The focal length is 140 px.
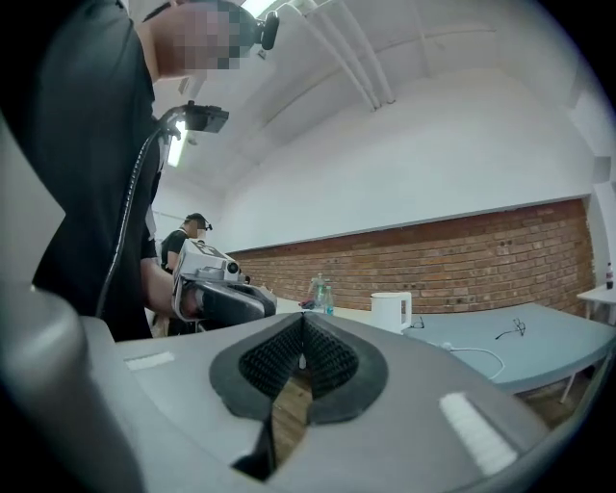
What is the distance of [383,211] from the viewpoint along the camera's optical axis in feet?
3.391

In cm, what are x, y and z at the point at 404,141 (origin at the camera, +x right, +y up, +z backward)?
(84.7, 87.3, -96.3)

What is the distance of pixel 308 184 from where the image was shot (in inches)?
62.14

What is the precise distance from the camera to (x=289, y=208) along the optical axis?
171.5cm

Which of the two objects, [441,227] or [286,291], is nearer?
[441,227]

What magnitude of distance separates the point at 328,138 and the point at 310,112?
0.518m

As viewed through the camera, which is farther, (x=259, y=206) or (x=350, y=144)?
(x=259, y=206)

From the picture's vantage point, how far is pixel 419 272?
2.998 feet

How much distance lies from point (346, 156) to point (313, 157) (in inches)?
17.89

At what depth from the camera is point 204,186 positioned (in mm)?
3026

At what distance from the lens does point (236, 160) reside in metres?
2.393

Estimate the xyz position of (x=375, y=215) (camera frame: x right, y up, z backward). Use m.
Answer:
(0.545, 0.210, -1.070)

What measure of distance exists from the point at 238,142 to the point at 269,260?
2022 millimetres

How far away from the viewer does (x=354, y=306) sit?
1177 millimetres

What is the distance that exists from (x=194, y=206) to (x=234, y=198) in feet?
3.437

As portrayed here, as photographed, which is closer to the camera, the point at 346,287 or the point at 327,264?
the point at 346,287

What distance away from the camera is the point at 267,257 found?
2075mm

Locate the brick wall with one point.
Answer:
(463, 266)
